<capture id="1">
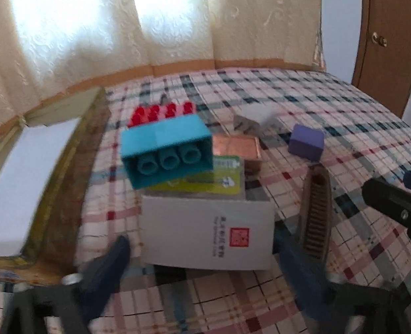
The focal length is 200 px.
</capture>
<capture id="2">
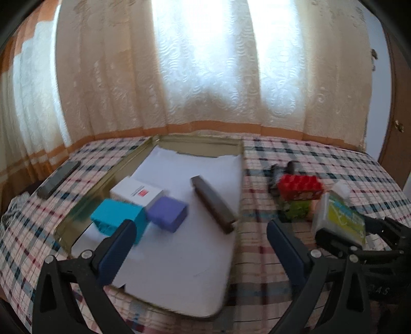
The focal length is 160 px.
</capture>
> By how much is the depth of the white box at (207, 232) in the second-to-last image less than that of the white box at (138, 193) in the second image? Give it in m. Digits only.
0.097
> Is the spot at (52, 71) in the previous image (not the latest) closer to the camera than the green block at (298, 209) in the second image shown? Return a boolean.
False
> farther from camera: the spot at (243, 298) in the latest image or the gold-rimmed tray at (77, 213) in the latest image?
gold-rimmed tray at (77, 213) in the latest image
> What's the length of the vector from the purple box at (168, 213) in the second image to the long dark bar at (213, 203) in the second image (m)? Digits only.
0.056
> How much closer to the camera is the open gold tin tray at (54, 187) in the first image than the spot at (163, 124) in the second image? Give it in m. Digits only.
0.327
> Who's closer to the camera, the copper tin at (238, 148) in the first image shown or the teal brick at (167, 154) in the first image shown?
teal brick
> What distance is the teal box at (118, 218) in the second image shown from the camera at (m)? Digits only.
0.156
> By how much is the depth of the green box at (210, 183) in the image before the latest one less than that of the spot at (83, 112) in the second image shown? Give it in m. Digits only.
0.275
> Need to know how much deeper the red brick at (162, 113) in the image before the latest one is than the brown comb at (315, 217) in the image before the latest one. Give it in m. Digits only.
0.046
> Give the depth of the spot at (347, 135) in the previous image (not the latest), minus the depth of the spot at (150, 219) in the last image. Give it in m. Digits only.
0.057
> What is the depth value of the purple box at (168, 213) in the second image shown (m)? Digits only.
0.181
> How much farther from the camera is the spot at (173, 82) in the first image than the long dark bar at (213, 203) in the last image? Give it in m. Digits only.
0.195
